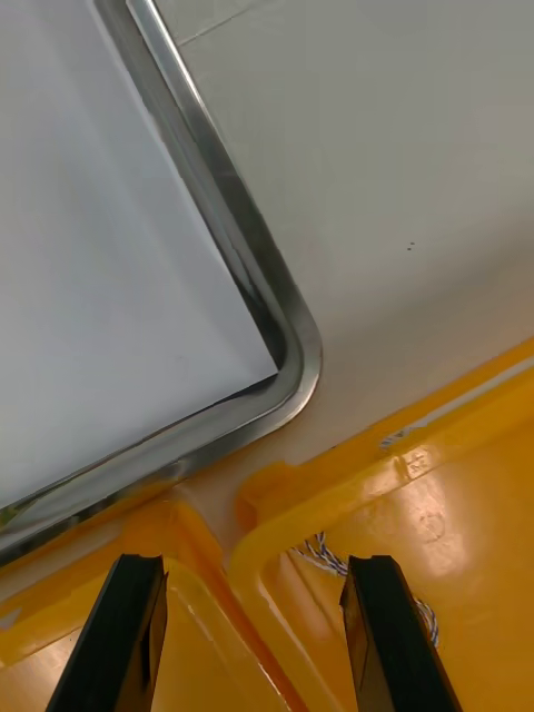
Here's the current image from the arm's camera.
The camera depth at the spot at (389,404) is 0.256 m.
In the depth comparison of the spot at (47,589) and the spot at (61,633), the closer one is the spot at (61,633).
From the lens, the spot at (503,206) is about 0.241 m away.
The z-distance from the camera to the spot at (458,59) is 0.225 m.
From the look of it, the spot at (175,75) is 0.186 m from the camera.
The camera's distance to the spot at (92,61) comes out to 0.207 m.
